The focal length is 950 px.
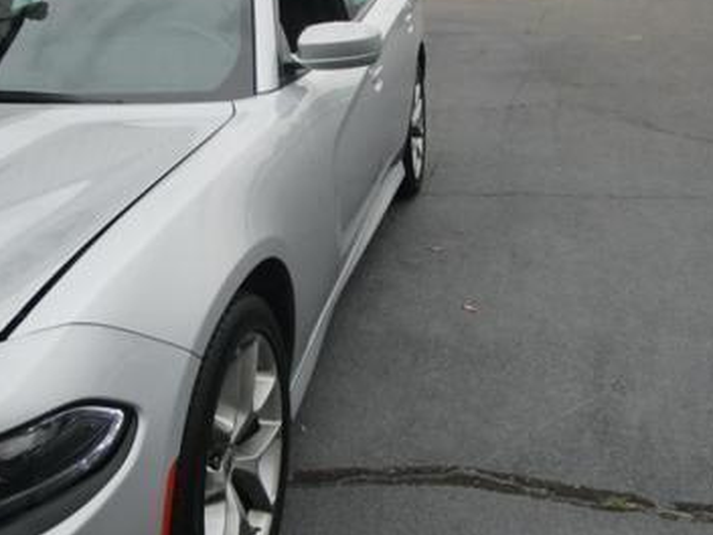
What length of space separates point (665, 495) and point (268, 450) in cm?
117

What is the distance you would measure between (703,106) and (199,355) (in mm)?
6631

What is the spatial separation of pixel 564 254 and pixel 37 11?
2.71 meters

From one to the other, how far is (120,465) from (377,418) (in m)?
1.71

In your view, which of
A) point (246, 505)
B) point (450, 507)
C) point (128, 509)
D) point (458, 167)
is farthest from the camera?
point (458, 167)

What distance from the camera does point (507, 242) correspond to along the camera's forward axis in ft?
15.6

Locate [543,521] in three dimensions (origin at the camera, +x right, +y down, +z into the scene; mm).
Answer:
(504, 684, 2676)

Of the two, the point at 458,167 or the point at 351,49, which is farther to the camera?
the point at 458,167

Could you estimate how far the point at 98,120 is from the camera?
2436 mm

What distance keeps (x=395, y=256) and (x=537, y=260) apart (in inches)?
26.0

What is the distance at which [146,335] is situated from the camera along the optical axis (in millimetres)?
1681

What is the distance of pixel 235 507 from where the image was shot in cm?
218

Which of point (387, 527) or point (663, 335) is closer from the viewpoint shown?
point (387, 527)

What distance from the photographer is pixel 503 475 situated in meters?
2.89

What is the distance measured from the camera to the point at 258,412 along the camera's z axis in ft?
7.56

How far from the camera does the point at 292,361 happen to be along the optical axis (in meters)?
2.61

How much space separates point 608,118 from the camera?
7.28 m

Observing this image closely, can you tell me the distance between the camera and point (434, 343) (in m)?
3.72

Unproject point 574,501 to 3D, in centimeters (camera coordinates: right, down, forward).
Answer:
(60, 65, 276)

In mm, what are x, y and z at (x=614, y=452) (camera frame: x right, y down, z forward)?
(780, 557, 2996)

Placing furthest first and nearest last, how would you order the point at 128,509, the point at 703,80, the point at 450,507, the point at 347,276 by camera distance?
the point at 703,80, the point at 347,276, the point at 450,507, the point at 128,509

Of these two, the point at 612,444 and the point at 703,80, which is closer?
the point at 612,444

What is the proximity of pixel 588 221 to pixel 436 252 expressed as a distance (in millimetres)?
910
